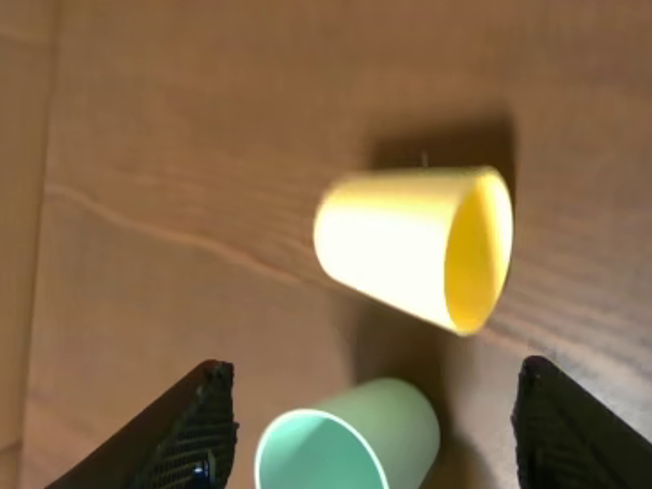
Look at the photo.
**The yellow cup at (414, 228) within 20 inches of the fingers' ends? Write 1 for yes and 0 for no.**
1

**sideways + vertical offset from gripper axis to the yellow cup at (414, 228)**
right: 1.0 inches, then down: 2.4 inches

